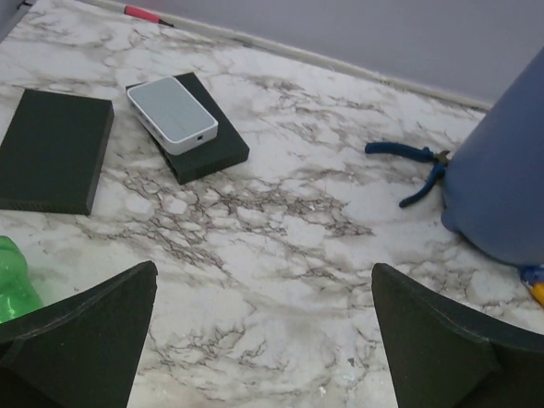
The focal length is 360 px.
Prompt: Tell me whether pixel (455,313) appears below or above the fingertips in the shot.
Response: Below

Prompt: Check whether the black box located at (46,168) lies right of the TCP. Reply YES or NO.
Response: NO

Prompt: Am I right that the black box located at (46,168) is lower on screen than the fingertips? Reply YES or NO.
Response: NO

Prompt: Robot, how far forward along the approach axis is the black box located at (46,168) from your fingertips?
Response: Approximately 21.7 centimetres

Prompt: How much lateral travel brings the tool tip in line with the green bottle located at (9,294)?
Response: Left by 21.7 centimetres

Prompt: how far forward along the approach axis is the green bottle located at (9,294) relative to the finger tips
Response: Approximately 6.6 centimetres

